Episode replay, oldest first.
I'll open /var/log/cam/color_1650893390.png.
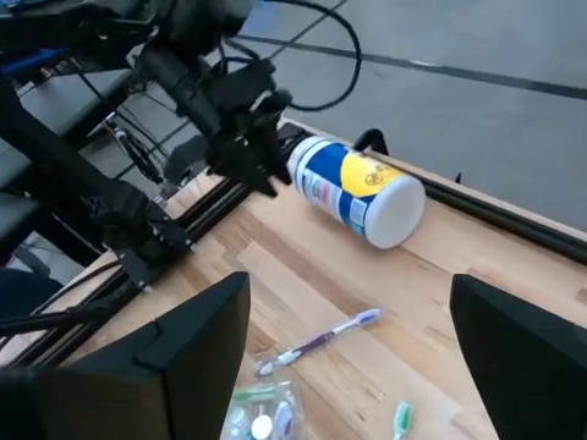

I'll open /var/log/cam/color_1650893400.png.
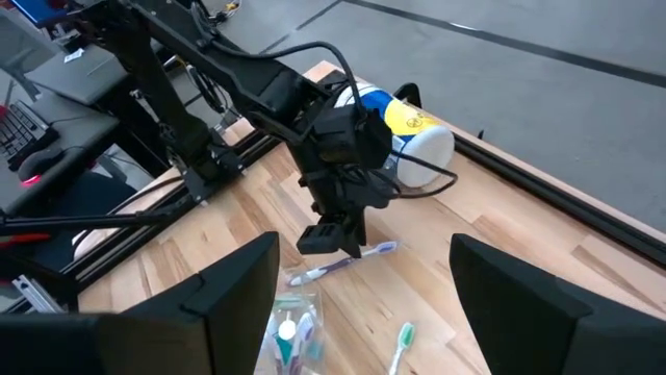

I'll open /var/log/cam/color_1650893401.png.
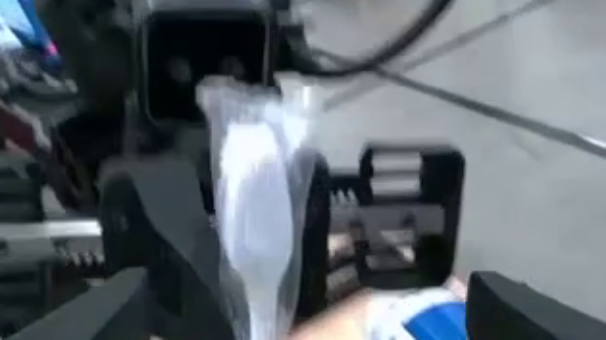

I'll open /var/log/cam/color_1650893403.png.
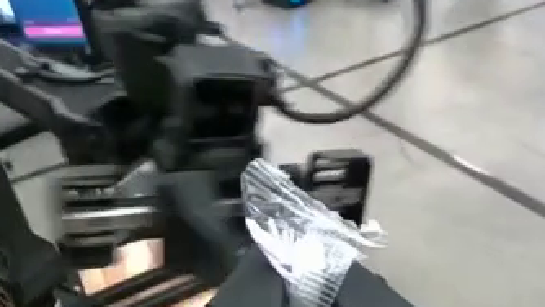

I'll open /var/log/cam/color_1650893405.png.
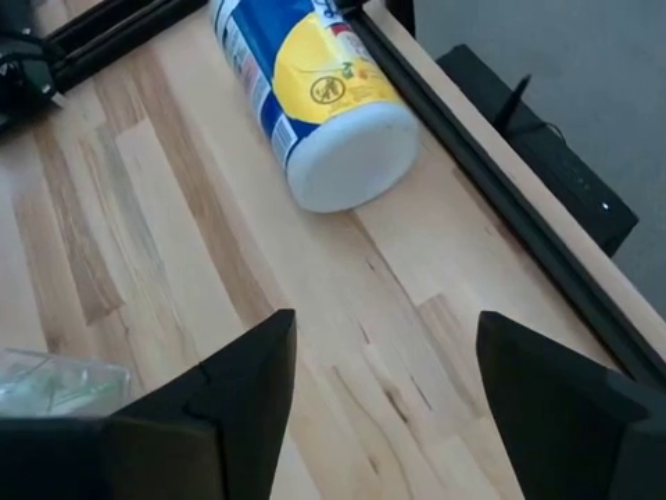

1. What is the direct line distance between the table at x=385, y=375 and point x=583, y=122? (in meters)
about 1.260 metres
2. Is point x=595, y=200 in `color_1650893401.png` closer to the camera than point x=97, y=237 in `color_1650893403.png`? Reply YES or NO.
NO
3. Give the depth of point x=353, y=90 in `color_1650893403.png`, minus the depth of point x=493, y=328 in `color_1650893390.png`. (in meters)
3.356 metres
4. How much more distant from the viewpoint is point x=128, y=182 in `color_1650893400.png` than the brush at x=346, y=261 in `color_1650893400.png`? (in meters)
about 1.008 metres
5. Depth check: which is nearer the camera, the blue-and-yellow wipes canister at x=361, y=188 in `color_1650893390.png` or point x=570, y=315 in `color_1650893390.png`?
point x=570, y=315 in `color_1650893390.png`
